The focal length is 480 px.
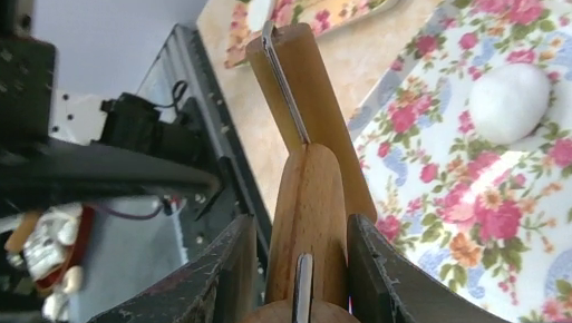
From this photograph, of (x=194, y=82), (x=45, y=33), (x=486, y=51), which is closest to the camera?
(x=486, y=51)

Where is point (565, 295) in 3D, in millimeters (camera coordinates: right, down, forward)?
(161, 77, 266)

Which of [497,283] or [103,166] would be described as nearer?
[103,166]

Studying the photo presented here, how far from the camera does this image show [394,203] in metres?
0.383

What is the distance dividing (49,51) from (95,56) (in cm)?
72.7

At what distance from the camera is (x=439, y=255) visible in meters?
0.338

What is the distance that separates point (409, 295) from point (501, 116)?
25.4 centimetres

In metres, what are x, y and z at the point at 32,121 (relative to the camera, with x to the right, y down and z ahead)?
(-0.101, -0.016, 0.198)

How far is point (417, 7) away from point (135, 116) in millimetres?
349

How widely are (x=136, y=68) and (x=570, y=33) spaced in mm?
770

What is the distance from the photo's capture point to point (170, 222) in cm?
68.7

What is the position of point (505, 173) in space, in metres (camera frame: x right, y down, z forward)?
(0.147, 0.008, 0.312)

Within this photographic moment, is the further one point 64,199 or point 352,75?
point 352,75

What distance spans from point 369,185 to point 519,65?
0.511ft

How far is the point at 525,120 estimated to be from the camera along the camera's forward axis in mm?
292

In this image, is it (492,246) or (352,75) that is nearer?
(492,246)

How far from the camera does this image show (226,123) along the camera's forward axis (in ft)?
2.109

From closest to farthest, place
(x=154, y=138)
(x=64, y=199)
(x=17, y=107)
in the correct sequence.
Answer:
1. (x=64, y=199)
2. (x=17, y=107)
3. (x=154, y=138)

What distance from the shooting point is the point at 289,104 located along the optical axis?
200mm

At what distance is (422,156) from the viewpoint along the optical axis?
14.60 inches

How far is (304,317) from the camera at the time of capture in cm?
8.1

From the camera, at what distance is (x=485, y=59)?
1.141 feet

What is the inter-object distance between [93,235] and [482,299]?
2.597 feet
